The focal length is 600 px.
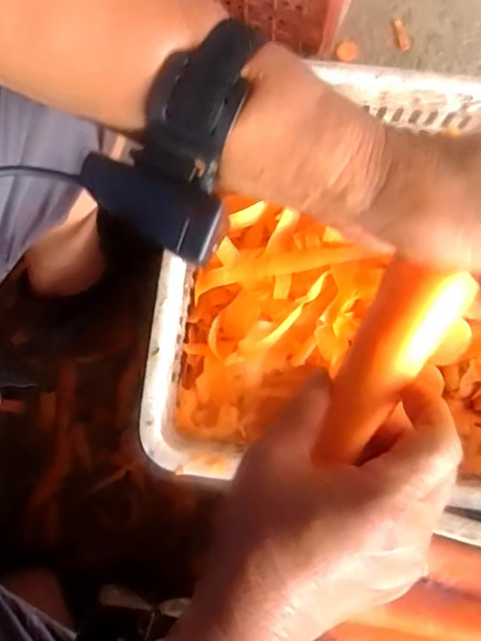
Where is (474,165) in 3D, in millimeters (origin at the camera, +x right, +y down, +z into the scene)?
(100, -66, 249)

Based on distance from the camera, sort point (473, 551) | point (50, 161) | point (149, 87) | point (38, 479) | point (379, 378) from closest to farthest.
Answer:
point (149, 87) < point (379, 378) < point (50, 161) < point (473, 551) < point (38, 479)

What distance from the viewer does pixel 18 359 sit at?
0.750 metres

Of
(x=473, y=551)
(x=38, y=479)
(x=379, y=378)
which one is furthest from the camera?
(x=38, y=479)

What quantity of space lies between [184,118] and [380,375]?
0.158m

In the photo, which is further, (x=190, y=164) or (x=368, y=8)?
(x=368, y=8)

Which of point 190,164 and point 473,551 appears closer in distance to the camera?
point 190,164

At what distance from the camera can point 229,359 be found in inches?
21.97

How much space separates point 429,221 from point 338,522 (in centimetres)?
13.1

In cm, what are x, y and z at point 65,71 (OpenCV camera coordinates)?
(-7.6, -10.9, 25.7)

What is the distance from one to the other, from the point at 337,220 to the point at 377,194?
0.100 ft

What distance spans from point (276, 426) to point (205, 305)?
292 mm

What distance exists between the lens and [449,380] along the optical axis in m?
0.570

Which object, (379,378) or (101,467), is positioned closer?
(379,378)

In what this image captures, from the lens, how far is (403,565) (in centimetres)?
27.3

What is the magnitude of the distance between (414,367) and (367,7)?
26.95 inches

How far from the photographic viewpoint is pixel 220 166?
273 mm

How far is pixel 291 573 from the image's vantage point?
26.3 cm

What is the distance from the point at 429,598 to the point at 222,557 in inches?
10.22

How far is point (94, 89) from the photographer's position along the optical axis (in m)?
0.260

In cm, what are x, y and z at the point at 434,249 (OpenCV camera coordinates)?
(8.5, -3.2, 26.1)

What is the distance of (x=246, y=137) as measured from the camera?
0.256 m

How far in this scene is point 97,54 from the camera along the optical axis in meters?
0.247
